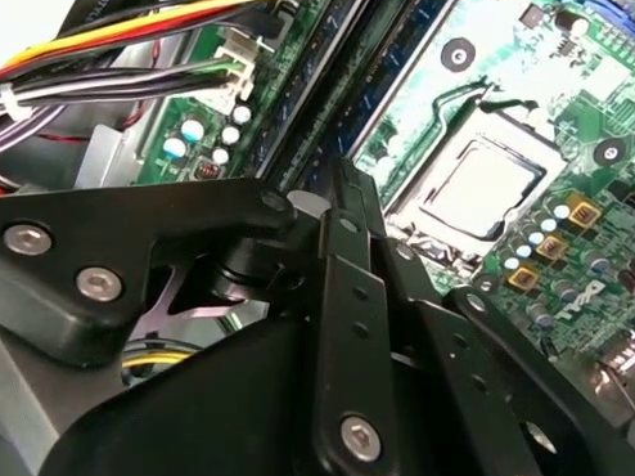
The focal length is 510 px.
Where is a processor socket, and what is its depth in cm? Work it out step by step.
Location: (491, 166)
Opposite edges: (437, 241), (522, 124)
Apparent size = sqrt((522 - 437)^2 + (241 - 124)^2) = 145 px
True size: about 5.5 cm
Depth = focal length * true size / apparent size = 510 * 5.5 / 145 = 19.3 cm
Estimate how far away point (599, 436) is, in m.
0.09
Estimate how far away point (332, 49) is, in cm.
15.8
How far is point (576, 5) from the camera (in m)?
0.16
